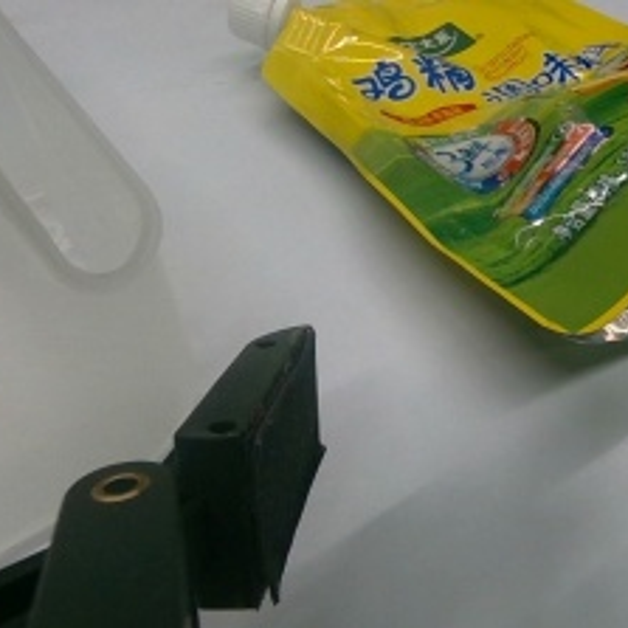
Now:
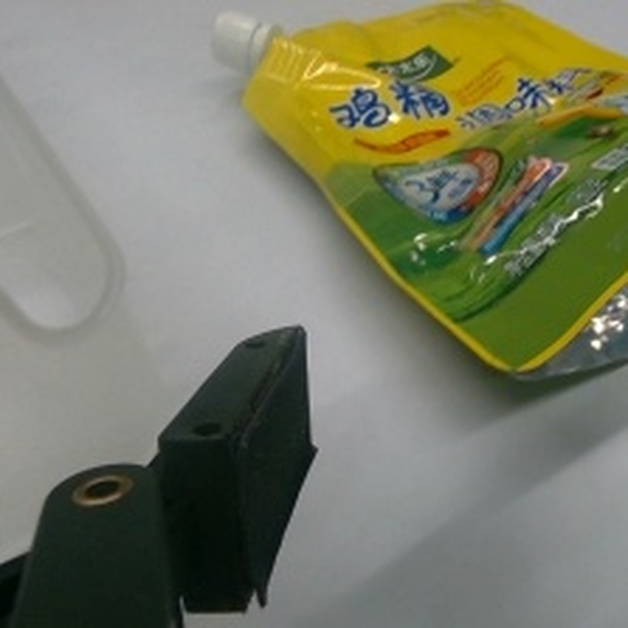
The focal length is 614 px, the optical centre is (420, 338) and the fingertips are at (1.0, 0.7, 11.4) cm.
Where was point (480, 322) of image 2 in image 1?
[530, 286]
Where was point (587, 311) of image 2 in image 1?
out of view
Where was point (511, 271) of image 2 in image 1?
[560, 235]
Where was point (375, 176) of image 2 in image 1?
[406, 144]
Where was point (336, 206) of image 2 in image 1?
[366, 175]
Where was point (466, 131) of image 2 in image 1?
[494, 105]
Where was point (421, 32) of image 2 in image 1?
[440, 9]
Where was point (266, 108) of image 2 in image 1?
[287, 79]
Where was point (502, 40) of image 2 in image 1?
[525, 17]
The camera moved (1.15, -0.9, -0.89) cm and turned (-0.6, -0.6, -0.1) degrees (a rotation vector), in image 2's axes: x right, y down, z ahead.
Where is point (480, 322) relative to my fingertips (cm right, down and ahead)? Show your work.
Same point in image 1: (530, 286)
Lens distortion: small
With the camera's turn undone = (530, 286) rotated by (0.6, 0.6, 0.1) degrees = (537, 280)
Shift in x = 537 - 480 = 57 px
Pixels from centre = 537 - 420 = 117 px
Depth = (focal length * move right - pixels from centre * move ahead) / shift = (614 * 1.15 - 117 * (-0.89)) / 57 = (706.1 - (-104.13)) / 57 = 810.23 / 57 = 14.2 cm
Right of the camera = (x - centre x) * depth / focal length = (480 - 420) * 14.2 / 614 = 1.4 cm
Down from the camera = (y - centre y) * depth / focal length = (322 - 338) * 14.2 / 614 = -0.4 cm
Offset = (right, down, depth) - fingertips = (1.4, -0.4, 14.2) - (1.0, 0.7, 11.4) = (0.4, -1.1, 2.8) cm
Would closing now pinch that exact spot? no
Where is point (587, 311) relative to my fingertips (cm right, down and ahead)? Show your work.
Same point in image 1: out of view, so can't triangulate
Depth by eye ≈ 13.6 cm
Right of the camera = (x - centre x) * depth / focal length = (587 - 420) * 13.6 / 614 = 3.7 cm
Down from the camera = (y - centre y) * depth / focal length = (311 - 338) * 13.6 / 614 = -0.6 cm
Offset = (right, down, depth) - fingertips = (3.7, -0.6, 13.6) - (1.0, 0.7, 11.4) = (2.7, -1.3, 2.2) cm
Would closing now pinch that exact spot? no
